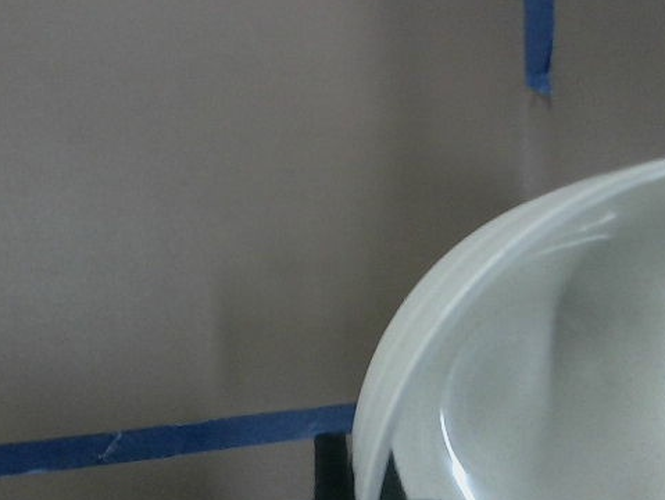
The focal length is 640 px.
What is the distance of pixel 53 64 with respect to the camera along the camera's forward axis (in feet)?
0.572

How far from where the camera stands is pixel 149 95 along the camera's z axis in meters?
0.180

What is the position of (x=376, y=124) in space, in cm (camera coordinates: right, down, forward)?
(1.3, -3.8, 19.3)

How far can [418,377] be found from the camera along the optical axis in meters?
0.176

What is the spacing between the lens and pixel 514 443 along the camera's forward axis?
0.612 feet

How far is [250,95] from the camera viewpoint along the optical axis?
185 millimetres

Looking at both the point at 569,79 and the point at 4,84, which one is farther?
the point at 569,79

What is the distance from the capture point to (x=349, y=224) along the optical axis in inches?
7.68

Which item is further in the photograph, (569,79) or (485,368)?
(569,79)

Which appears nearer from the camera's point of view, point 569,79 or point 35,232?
point 35,232

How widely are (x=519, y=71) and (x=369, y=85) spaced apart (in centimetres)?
4.7

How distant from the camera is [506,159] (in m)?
0.202

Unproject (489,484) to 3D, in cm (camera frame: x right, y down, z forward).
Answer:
(4.4, 6.6, 18.6)

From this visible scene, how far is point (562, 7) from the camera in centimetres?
19.9

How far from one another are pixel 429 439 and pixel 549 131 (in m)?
0.101

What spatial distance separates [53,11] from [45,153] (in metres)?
0.039

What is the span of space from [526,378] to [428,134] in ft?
0.251

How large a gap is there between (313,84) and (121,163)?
2.36 inches

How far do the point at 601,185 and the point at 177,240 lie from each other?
11.5 centimetres

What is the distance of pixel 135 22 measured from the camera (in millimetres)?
177

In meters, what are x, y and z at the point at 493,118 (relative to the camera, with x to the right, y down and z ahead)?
(0.049, -0.040, 0.199)
